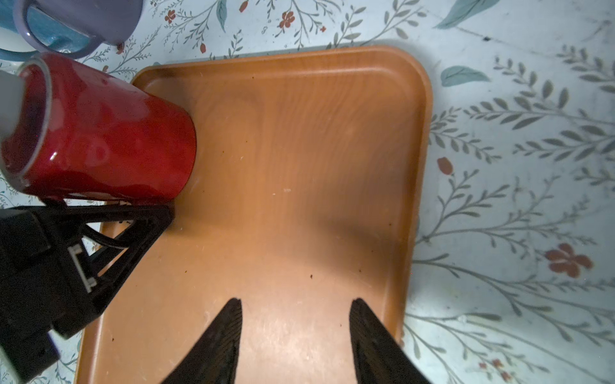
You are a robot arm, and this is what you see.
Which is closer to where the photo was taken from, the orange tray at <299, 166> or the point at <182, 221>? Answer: The orange tray at <299, 166>.
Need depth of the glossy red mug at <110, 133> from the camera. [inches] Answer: 5.2 inches.
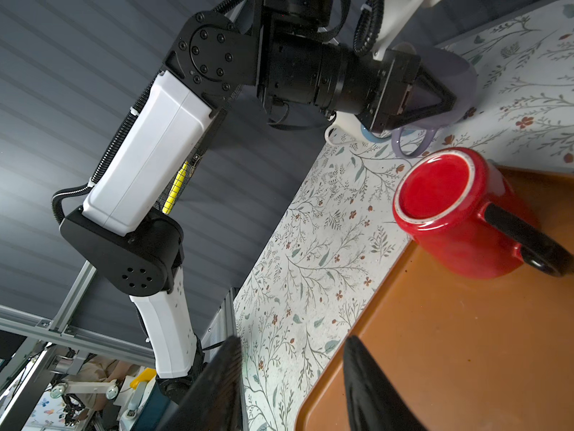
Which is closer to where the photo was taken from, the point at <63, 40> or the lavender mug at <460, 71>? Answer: The lavender mug at <460, 71>.
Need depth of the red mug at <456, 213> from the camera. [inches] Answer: 6.9 inches.
